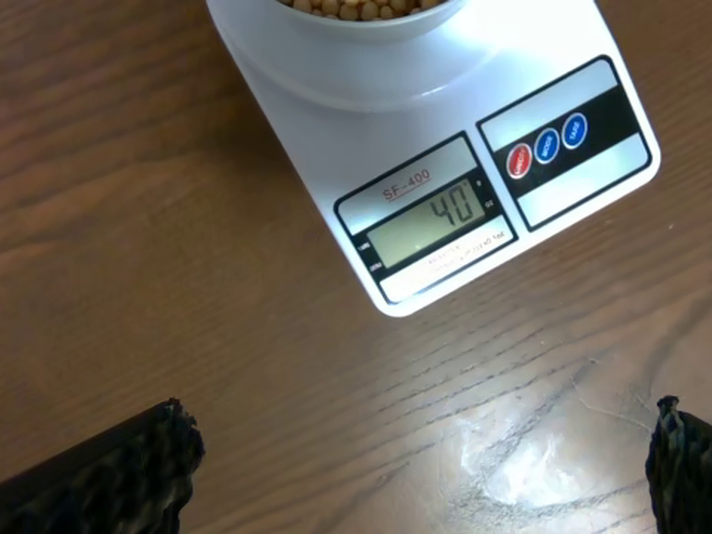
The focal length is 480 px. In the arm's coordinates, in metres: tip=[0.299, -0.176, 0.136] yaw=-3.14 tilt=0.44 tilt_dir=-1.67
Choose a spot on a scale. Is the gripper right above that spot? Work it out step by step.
Scale: at (439, 149)
Spot straight below the gripper: (411, 329)
Gap right in the picture ~ 0.010 m
Gap up in the picture ~ 0.084 m
Picture right, in the arm's axes = (cos(yaw), sin(yaw)) = (cos(-3.14), sin(-3.14)) = (-1.000, -0.002)
Picture up, in the arm's axes = (-sin(yaw), cos(yaw)) = (0.002, -1.000)
Move = gap right * picture right + gap up * picture up = 0.010 * (-1.000, -0.002) + 0.084 * (0.002, -1.000) = (-0.010, -0.084) m
Target = tip + move = (0.299, -0.176) + (-0.010, -0.084) = (0.289, -0.260) m
Distance to move = sqrt((-0.010)**2 + (-0.084)**2) = 0.085 m
Lined up (within 0.02 m)? 0.085 >= 0.02, so no
